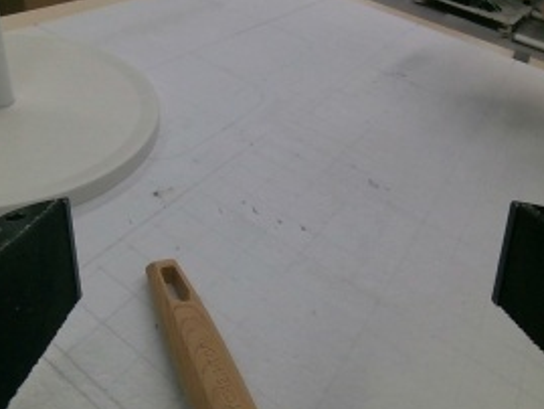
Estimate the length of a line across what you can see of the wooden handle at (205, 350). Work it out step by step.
Real size: about 2.1 cm
Endpoints: (176, 365), (223, 342)
Size in pixels = sqrt((223 - 176)^2 + (365 - 342)^2) = 52 px
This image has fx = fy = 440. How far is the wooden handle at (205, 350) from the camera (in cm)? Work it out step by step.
Depth = focal length * real size / size in pixels = 440 * 2.1 / 52 = 17.8 cm
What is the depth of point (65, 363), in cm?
17.9
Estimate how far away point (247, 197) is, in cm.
27.3
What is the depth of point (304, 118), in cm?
35.6
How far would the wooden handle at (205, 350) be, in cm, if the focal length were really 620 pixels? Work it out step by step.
Depth = focal length * real size / size in pixels = 620 * 2.1 / 52 = 25.0 cm
